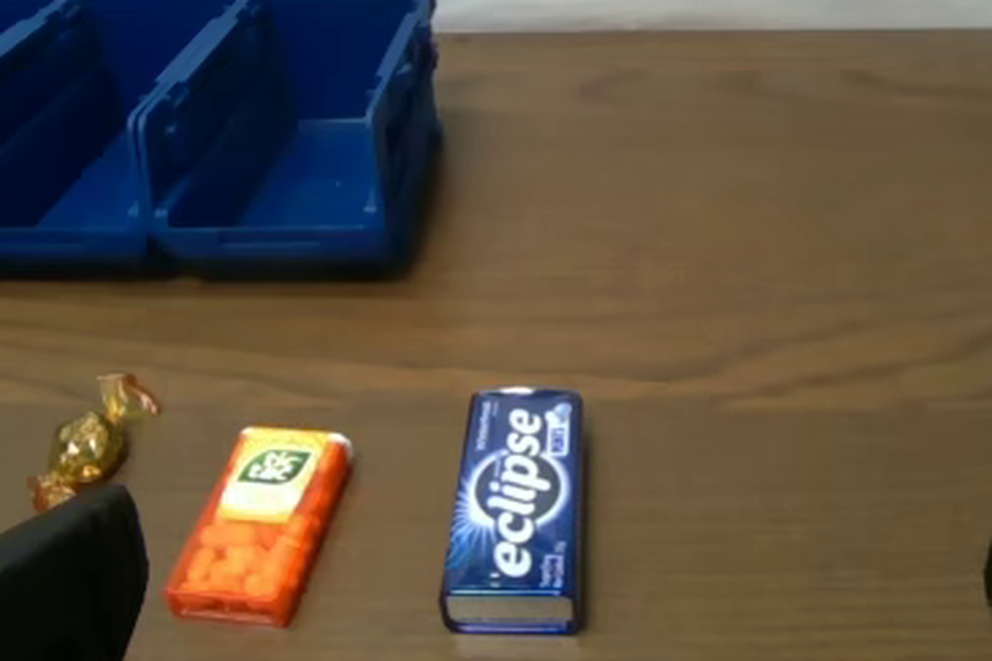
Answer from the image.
Suppose the picture is mirrored top-to-bottom. Is the blue pack at pixel x=510, y=581 then to the left or right of the orange pack at pixel x=245, y=562? right
Is the orange pack at pixel x=245, y=562 closest to the left or right edge of the photo? left
Would cropping away the left half of the photo leave the gold candy at pixel x=88, y=445 in it? no
For someone standing opposite the camera and facing it, is the blue pack at pixel x=510, y=581 to their right or left of the gold candy at pixel x=88, y=445? left
Calling sorted(objects, key=lambda o: o.y) on pixel coordinates with y pointing down, which is last, the gold candy at pixel x=88, y=445 or the orange pack at pixel x=245, y=562? the orange pack
If you scatter-plot the objects' pixel coordinates on matplotlib's default y-up axes without inverting them, which of the gold candy at pixel x=88, y=445 or the blue pack at pixel x=510, y=581 is plotted lower? the gold candy
